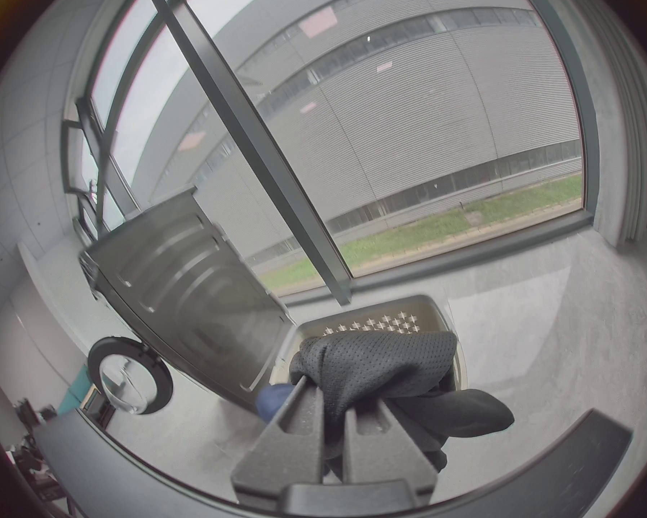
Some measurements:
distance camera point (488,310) About 532 mm from the camera.
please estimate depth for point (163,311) It's 374 mm away.
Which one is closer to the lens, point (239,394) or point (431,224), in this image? Point (239,394), by the look of it.
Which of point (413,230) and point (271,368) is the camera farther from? I'd go with point (413,230).
